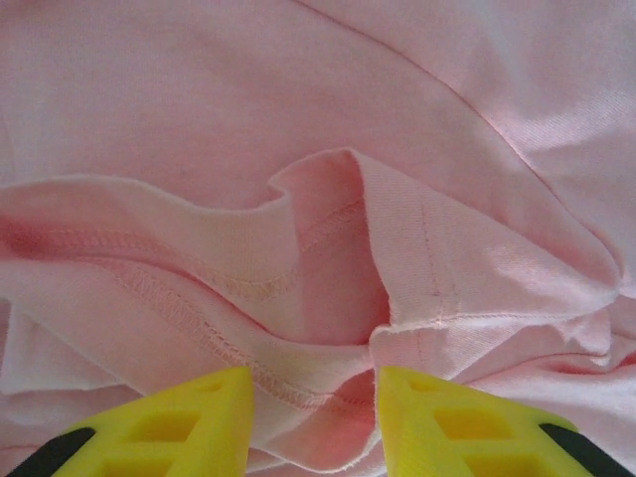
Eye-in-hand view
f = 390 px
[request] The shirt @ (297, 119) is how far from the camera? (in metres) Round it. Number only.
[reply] 0.11
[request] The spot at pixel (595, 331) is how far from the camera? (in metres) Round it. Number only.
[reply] 0.13
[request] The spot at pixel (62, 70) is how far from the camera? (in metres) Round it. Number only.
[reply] 0.11
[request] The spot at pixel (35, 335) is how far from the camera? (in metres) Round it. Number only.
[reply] 0.10
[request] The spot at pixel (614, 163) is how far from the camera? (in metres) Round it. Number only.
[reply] 0.12
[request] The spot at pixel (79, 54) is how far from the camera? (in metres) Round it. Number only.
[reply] 0.11
